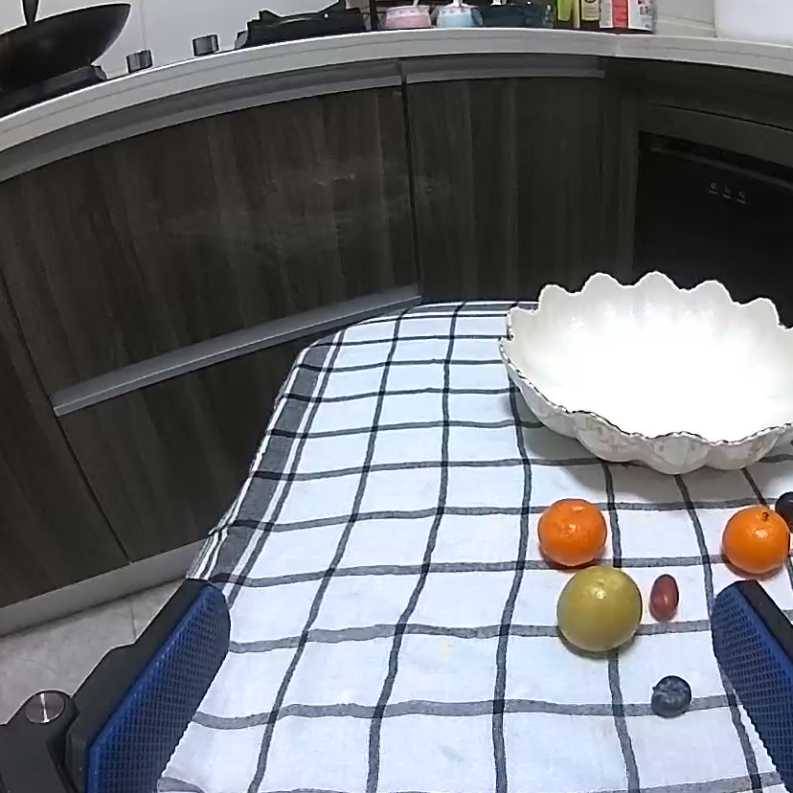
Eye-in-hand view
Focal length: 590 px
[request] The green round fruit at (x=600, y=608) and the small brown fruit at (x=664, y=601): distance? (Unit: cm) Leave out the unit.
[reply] 5.3
